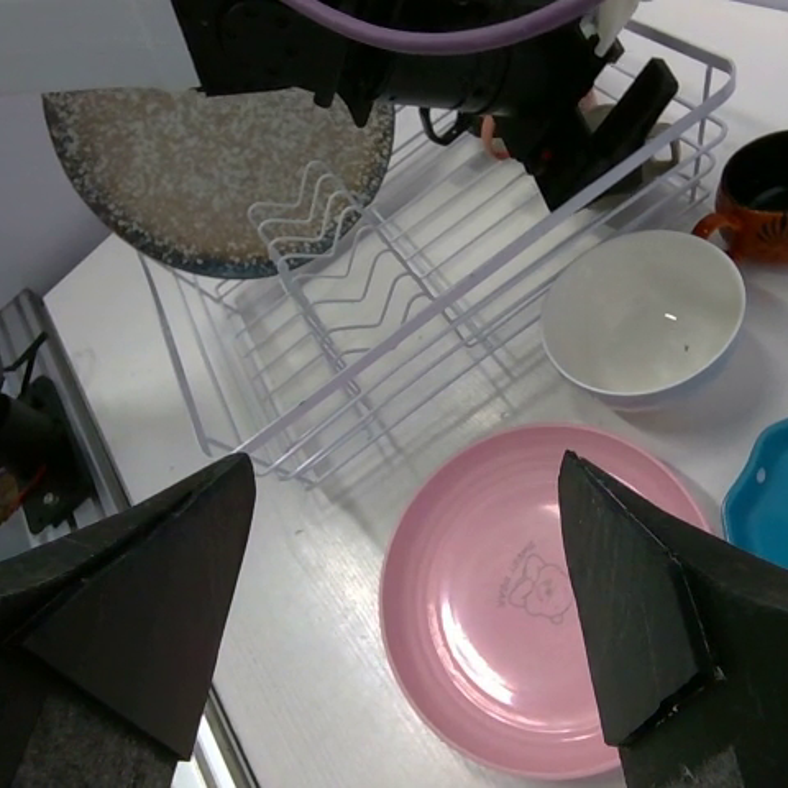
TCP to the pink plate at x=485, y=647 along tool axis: 0.047 m.
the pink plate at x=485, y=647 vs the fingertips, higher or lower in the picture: Lower.
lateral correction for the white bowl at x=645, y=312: 0.148 m right.
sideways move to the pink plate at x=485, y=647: 0.040 m right.
